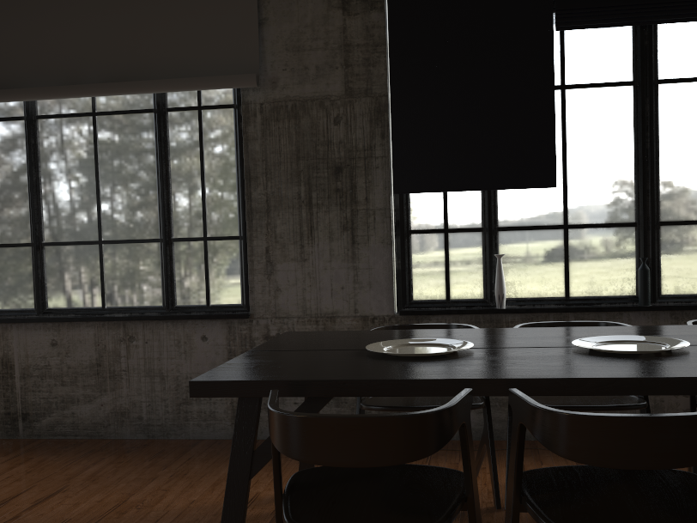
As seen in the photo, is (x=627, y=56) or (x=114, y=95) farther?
(x=114, y=95)

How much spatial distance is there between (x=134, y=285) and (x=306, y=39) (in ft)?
7.84

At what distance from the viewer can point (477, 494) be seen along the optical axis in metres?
2.84

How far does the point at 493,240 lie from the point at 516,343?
2008 millimetres

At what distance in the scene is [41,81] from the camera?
615cm

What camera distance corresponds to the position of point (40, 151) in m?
6.34

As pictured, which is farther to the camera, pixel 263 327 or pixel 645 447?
pixel 263 327

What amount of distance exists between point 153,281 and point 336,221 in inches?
63.0

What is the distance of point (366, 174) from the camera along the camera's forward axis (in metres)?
5.80

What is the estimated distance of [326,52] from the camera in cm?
582

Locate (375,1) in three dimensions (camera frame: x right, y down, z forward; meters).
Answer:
(0.20, -1.95, 5.74)

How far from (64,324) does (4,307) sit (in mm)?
609

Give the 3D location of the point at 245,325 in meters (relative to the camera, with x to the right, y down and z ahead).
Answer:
(-0.81, 0.51, 6.00)

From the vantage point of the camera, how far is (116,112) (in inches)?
244

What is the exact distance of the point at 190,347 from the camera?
6.08 meters

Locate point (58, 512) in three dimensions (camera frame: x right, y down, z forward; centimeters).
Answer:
(-171, 148, 453)

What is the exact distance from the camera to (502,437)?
18.7 ft

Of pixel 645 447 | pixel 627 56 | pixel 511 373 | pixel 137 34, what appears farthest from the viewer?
pixel 137 34

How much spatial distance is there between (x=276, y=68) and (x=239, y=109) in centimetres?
44

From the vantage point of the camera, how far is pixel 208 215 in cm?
612

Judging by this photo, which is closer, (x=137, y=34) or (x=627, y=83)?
(x=627, y=83)

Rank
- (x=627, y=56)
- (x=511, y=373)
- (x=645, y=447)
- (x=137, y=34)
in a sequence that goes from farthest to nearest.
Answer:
(x=137, y=34) → (x=627, y=56) → (x=511, y=373) → (x=645, y=447)

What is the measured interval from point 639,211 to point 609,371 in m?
2.95
